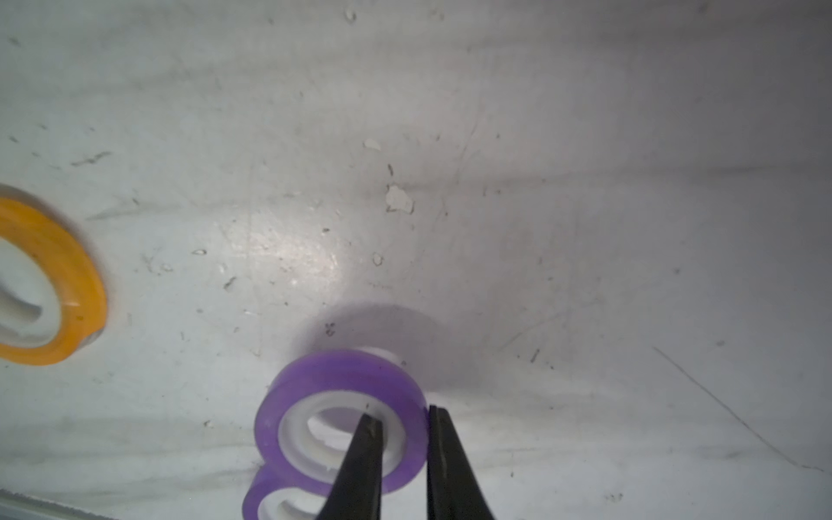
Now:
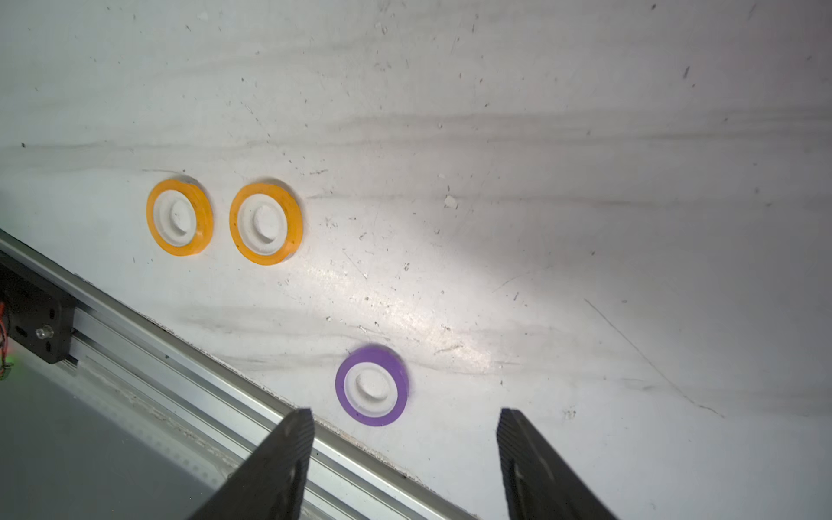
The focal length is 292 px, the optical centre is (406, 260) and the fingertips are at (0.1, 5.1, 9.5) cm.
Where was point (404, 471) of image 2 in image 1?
out of view
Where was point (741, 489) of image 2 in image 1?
out of view
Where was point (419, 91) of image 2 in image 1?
out of view
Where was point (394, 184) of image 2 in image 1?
[271, 173]
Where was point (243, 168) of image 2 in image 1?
out of view
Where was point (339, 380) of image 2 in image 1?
[250, 504]
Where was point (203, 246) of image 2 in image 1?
out of view
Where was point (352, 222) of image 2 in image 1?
[200, 260]
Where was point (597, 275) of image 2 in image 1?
[678, 306]
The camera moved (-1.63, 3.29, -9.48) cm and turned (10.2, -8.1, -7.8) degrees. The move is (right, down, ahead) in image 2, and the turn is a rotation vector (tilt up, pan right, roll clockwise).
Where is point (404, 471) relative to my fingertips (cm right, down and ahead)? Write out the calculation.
In image 1: out of view, so can't triangulate
Depth: about 21.8 cm
Right of the camera: about -0.1 cm
Down from the camera: about 14.7 cm
Offset = (right, down, depth) - fingertips = (-0.1, 14.7, 21.8) - (0.1, 5.1, 9.5) = (-0.2, 9.6, 12.3) cm
Between the fingers? no
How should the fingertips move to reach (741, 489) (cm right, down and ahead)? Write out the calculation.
In image 1: out of view, so can't triangulate
Depth: about 17.0 cm
Right of the camera: about 19.6 cm
Down from the camera: about 12.5 cm
Offset = (right, down, depth) - fingertips = (19.6, 12.5, 17.0) - (0.1, 5.1, 9.5) = (19.5, 7.4, 7.5) cm
Between the fingers? no
